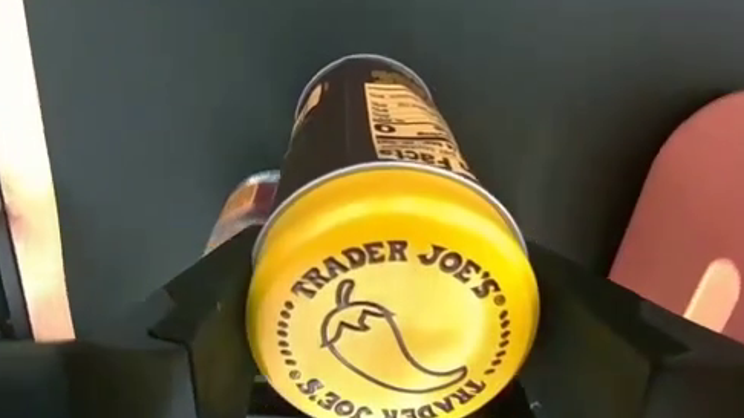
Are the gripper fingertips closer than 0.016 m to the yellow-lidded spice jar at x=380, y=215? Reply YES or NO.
NO
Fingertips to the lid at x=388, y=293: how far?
3.4 cm
